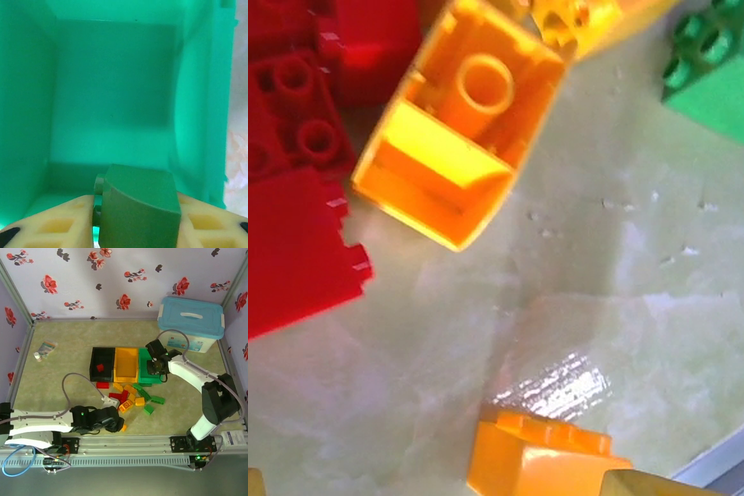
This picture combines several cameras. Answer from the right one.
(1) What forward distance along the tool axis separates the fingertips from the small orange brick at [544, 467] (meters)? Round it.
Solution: 0.02 m
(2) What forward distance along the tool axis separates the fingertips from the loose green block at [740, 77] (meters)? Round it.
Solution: 0.10 m
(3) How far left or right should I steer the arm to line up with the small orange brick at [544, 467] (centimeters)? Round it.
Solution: right by 3 cm
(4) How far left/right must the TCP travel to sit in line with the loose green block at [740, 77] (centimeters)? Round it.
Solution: right by 9 cm
